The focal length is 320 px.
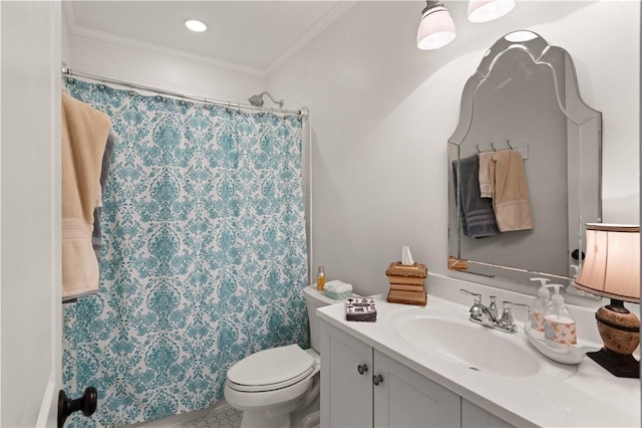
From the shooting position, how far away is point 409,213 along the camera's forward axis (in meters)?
1.59

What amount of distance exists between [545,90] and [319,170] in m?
1.38

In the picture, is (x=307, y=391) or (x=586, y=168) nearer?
(x=586, y=168)

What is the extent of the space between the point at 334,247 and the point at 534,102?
4.35 ft

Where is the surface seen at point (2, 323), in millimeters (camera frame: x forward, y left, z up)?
(285, 283, -97)

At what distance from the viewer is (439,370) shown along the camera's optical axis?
2.84ft

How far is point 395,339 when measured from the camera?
106cm

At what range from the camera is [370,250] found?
71.4 inches

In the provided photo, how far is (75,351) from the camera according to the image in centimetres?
161

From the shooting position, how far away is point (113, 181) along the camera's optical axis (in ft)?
5.53

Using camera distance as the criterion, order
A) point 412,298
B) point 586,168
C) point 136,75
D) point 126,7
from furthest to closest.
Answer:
point 136,75 → point 126,7 → point 412,298 → point 586,168

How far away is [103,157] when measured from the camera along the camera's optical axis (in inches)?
43.9

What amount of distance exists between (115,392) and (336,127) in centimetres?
195

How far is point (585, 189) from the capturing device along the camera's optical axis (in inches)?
40.0

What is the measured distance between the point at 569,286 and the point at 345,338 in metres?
0.78

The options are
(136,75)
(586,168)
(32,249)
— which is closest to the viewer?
(32,249)

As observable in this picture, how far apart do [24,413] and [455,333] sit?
3.94 ft

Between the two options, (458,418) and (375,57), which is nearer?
(458,418)

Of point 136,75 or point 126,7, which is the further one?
point 136,75

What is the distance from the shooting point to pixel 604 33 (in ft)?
3.20

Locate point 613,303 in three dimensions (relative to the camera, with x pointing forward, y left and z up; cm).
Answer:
(87, -80, -24)

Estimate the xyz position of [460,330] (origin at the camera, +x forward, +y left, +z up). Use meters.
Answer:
(1.18, -0.52, -0.43)

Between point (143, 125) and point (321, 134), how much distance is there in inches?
42.1
